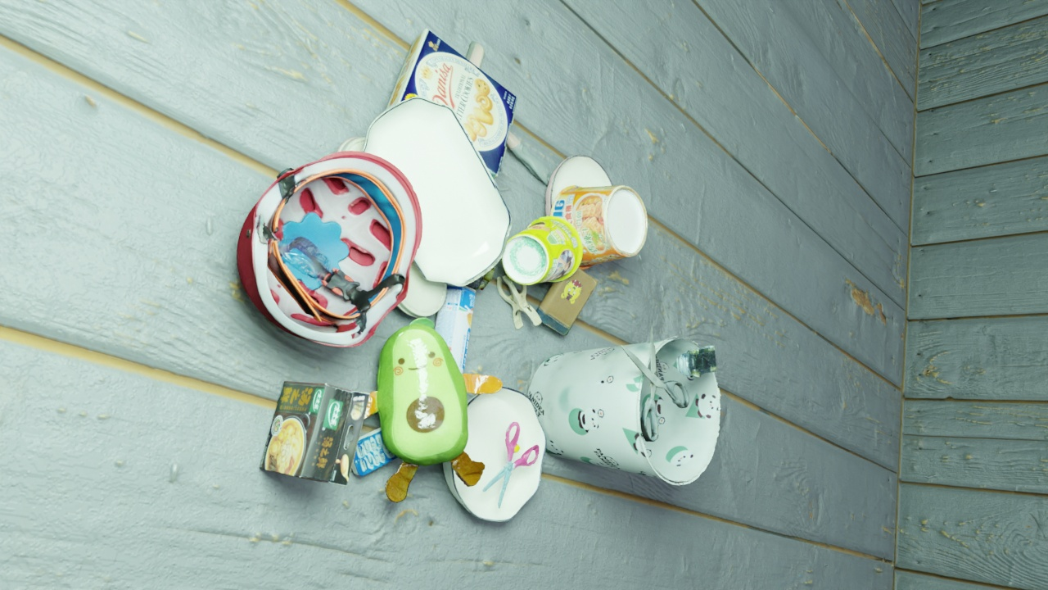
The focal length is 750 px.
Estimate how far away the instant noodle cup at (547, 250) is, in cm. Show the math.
Endpoints: (503, 253), (583, 253)
Actual span ≈ 12.9 cm
Span in pixels = 583 - 503 = 80 px
Distance = focal length · actual span / span in pixels = 750 · 12.9 / 80 = 120.9 cm
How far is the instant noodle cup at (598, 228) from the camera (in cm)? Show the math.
Endpoints: (546, 213), (646, 213)
Actual span ≈ 17.3 cm
Span in pixels = 646 - 546 = 100 px
Distance = focal length · actual span / span in pixels = 750 · 17.3 / 100 = 129.8 cm
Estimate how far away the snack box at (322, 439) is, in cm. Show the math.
Endpoints: (324, 383), (303, 478)
Actual span ≈ 11.9 cm
Span in pixels = √((324 - 303)² + (478 - 383)²) = 97 px
Distance = focal length · actual span / span in pixels = 750 · 11.9 / 97 = 92.0 cm
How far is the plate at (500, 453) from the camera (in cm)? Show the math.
Endpoints: (503, 387), (503, 521)
Actual span ≈ 21.1 cm
Span in pixels = 521 - 387 = 134 px
Distance = focal length · actual span / span in pixels = 750 · 21.1 / 134 = 118.1 cm
